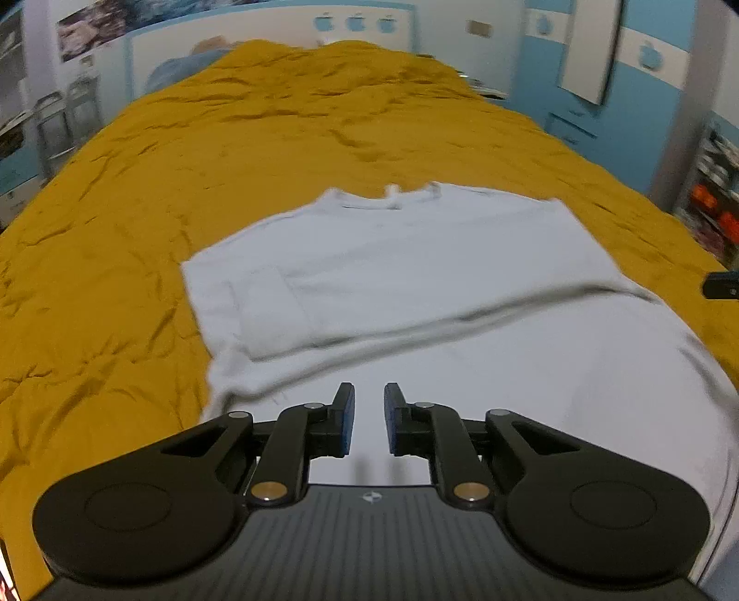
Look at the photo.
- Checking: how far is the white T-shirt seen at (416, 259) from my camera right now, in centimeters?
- 37.0 centimeters
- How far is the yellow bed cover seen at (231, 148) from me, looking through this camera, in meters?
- 0.628 meters
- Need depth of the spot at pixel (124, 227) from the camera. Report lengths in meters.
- 0.402 meters
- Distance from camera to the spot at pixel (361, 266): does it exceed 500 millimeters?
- no
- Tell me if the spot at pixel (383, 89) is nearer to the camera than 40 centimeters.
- no
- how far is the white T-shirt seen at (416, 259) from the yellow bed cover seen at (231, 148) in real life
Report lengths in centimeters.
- 51.6 centimeters
